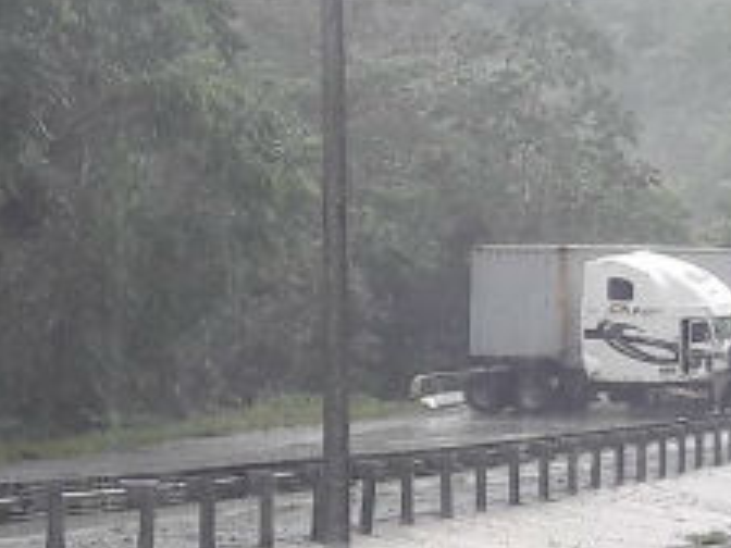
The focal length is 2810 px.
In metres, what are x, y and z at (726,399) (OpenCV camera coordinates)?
(7.40, 2.57, 57.42)

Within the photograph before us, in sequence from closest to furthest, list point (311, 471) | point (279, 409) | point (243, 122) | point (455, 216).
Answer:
1. point (311, 471)
2. point (243, 122)
3. point (279, 409)
4. point (455, 216)

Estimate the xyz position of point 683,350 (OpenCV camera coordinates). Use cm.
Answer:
(643, 154, 5659)

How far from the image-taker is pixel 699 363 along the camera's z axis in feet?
186

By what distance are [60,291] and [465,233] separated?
2289 cm

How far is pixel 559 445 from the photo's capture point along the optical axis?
35.1 m

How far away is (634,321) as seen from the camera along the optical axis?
186 feet

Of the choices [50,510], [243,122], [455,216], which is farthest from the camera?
[455,216]

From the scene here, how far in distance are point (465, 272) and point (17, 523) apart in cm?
4471

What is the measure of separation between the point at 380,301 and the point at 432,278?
201cm

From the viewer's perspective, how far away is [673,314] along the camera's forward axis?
56.6 m

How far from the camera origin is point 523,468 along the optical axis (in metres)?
38.3

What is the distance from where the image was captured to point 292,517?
1181 inches

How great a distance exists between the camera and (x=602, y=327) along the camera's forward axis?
57375 millimetres

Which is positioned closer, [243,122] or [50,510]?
[50,510]

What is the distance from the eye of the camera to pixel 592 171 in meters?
78.4

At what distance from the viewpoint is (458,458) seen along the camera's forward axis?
104 ft

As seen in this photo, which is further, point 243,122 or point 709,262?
point 709,262

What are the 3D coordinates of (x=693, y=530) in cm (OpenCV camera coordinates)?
(399, 312, 3399)

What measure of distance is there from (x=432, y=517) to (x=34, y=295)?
1943 cm

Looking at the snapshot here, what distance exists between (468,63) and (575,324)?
19565 millimetres

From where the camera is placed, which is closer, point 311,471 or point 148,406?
point 311,471

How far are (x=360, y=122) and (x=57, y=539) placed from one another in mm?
49275
